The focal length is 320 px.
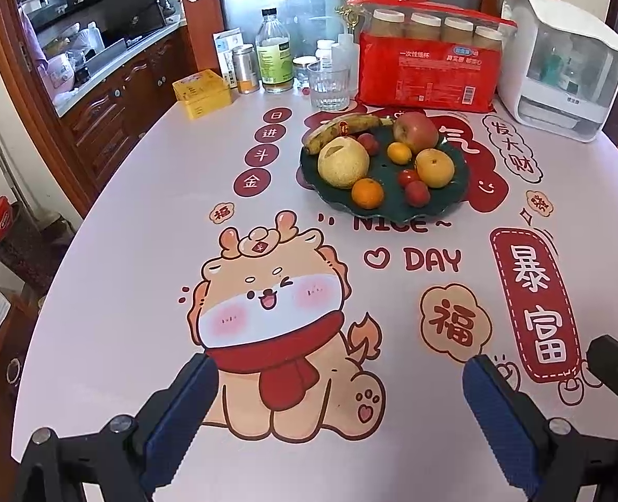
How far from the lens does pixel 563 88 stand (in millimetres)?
428

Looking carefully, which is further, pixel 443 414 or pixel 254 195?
pixel 254 195

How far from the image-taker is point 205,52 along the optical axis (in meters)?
0.652

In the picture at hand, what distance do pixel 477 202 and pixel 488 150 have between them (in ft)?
0.501

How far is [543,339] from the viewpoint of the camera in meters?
0.270

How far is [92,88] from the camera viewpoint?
1.077 meters

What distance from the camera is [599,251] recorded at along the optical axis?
330 millimetres

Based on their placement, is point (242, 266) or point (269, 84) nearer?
point (242, 266)

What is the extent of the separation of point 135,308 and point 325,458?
27.2cm

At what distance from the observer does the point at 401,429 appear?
24.1cm

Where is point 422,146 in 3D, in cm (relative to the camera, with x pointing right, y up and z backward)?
(16.2, 15.4, -43.0)

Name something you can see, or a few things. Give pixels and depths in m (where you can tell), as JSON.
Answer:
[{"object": "table", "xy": [130, 282], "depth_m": 0.367}, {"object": "bottle", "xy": [275, 56], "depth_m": 0.576}, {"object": "big pear", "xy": [343, 163], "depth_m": 0.381}, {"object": "banana", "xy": [344, 129], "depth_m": 0.456}, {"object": "dark green plate", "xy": [383, 209], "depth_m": 0.387}, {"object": "glass", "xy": [327, 86]}]

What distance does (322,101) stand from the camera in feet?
1.844

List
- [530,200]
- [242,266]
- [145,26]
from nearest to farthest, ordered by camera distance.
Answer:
[242,266] < [530,200] < [145,26]

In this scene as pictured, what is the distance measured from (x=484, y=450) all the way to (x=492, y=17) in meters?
0.681

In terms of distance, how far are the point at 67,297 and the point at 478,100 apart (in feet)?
2.621

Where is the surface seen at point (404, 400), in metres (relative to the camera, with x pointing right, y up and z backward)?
(0.085, -0.135, -0.257)

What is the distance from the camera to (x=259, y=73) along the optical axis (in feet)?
2.116
